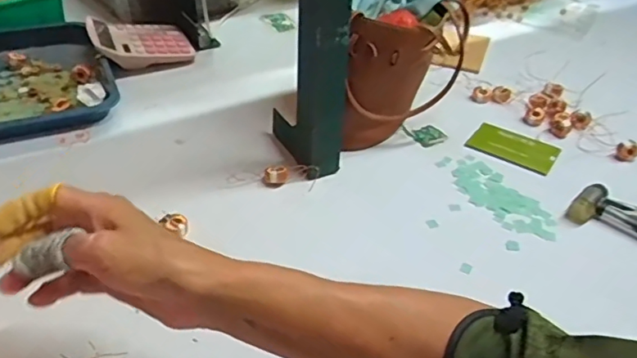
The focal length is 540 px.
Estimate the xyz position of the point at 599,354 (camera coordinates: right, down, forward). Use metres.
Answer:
(0.164, 0.102, 0.316)

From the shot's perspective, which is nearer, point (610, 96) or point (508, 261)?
point (508, 261)

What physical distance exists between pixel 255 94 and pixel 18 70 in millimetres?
340

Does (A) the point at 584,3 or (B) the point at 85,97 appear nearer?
(B) the point at 85,97

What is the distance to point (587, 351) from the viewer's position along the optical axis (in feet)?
1.060

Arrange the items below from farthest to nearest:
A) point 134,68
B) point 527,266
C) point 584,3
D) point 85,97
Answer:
point 584,3 > point 134,68 > point 85,97 > point 527,266

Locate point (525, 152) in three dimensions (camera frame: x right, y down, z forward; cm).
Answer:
(26.2, -3.4, 68.6)

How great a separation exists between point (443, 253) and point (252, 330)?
0.278 meters

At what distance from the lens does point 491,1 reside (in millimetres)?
1105

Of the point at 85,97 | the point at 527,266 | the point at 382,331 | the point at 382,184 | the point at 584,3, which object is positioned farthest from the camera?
the point at 584,3

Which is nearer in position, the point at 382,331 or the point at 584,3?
the point at 382,331

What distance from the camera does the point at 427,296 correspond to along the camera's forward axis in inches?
14.83

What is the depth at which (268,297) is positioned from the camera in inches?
13.25

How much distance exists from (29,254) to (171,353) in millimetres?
148

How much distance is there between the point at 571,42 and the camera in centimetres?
100.2

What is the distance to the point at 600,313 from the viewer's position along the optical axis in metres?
0.503

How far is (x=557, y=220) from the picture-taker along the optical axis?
1.931 ft

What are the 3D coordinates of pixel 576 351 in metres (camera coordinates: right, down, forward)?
(0.156, 0.105, 0.327)

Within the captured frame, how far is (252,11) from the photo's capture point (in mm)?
1029

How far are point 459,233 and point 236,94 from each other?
412mm

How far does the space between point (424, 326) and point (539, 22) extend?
35.42 inches

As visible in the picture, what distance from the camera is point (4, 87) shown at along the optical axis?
0.745m

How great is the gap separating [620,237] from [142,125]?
57.7 cm
